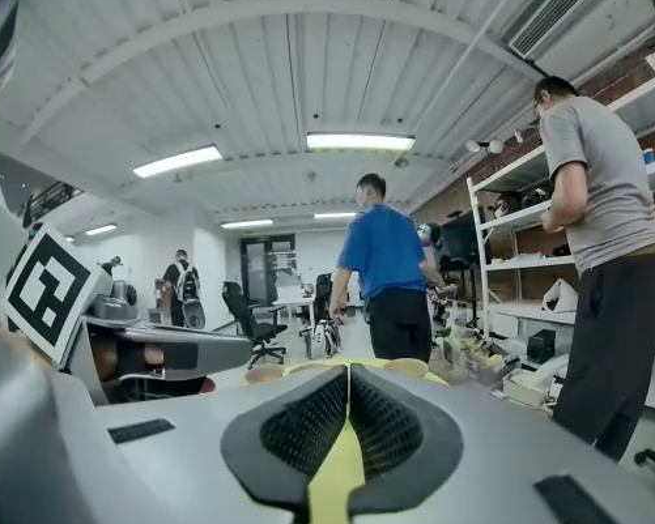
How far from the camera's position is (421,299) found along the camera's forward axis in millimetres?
1034

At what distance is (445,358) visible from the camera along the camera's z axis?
6.332 ft

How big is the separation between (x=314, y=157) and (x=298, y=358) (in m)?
3.01

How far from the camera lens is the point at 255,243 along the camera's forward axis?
19.302 ft

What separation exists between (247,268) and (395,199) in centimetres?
465.9

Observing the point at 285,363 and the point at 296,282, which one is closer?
the point at 285,363

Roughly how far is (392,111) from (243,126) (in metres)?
1.89

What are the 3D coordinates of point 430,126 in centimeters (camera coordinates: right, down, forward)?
(139.8, -193.3, 224.9)

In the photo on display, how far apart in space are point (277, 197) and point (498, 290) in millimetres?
4626

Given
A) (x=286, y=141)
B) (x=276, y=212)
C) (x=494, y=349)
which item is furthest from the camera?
(x=276, y=212)

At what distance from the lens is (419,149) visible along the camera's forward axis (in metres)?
2.83

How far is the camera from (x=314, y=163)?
2942 millimetres

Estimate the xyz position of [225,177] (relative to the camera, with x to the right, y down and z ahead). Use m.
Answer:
(-1.890, -1.555, 3.344)

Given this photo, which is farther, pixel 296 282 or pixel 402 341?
pixel 296 282

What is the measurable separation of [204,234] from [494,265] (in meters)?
5.57

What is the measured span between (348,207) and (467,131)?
10.683 feet

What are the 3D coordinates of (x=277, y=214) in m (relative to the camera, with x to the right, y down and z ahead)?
(-1.281, -1.204, 4.999)

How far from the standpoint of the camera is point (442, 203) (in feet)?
11.45

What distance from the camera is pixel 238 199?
4363mm

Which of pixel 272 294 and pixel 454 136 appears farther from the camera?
pixel 272 294

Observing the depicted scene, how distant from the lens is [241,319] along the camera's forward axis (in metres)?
2.38

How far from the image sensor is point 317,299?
347.7cm

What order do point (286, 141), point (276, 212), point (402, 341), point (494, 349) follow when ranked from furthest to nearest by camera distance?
point (276, 212)
point (286, 141)
point (494, 349)
point (402, 341)
